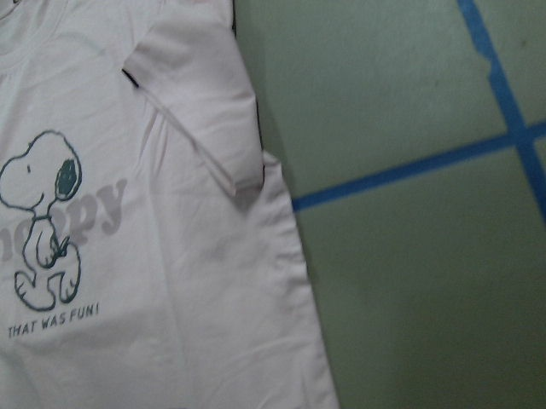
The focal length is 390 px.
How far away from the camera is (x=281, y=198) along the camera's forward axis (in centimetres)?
28.8

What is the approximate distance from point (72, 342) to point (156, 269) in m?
0.106

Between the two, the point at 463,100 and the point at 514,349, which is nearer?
the point at 514,349

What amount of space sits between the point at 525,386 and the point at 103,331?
1.009 ft

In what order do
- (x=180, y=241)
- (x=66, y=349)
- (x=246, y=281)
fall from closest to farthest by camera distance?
(x=246, y=281)
(x=180, y=241)
(x=66, y=349)

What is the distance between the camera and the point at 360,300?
263 mm

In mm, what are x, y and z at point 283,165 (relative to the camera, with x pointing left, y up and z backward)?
(-7, 28, -294)

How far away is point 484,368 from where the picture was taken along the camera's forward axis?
9.19 inches

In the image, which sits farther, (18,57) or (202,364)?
(18,57)

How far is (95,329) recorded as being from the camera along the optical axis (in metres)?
0.336

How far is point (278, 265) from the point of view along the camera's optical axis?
28.6 cm

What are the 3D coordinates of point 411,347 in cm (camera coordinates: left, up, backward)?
(-8.7, -9.1, -24.9)

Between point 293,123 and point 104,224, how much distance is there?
0.189 meters

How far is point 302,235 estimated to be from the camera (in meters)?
0.283

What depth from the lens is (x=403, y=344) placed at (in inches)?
9.87

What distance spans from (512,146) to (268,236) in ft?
0.553

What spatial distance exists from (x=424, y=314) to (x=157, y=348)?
0.670 ft

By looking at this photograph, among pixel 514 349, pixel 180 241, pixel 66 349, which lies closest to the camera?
pixel 514 349

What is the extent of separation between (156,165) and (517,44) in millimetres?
275

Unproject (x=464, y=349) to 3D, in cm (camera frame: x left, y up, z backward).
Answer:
(-11.5, -8.9, -23.8)

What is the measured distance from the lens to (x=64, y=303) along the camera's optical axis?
0.352 m

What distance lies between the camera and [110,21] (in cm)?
37.3

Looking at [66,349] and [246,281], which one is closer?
[246,281]
